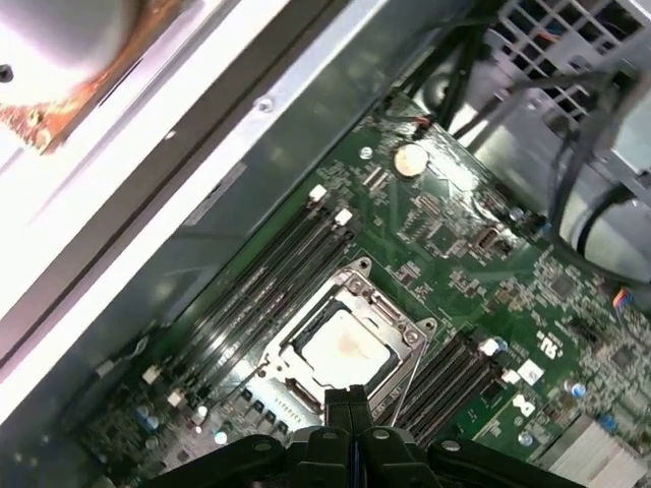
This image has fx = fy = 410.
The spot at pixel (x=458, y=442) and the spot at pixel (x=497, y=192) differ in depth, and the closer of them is the spot at pixel (x=458, y=442).
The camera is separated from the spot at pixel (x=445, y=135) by 0.251 m.
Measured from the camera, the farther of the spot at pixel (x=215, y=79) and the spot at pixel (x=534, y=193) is the spot at pixel (x=534, y=193).
